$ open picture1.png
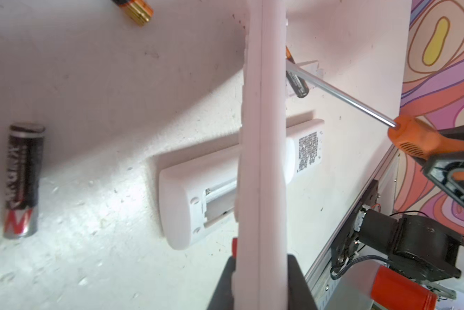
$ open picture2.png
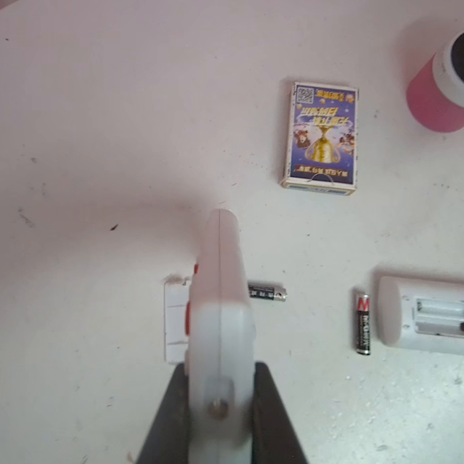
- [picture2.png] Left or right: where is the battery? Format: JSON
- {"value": "right"}
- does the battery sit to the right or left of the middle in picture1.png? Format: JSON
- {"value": "left"}
